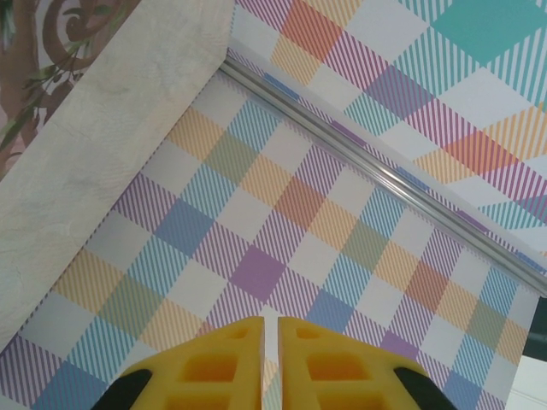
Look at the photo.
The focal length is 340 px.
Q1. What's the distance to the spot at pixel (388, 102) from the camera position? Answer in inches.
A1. 23.0in.

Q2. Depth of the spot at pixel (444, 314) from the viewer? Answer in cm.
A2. 77.5cm.

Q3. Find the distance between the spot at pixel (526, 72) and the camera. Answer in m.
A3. 0.411m.

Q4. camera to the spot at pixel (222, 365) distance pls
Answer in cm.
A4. 7.1cm.

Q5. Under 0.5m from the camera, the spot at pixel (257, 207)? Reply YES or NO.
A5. NO.

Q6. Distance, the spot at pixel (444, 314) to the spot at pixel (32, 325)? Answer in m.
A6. 0.847m.

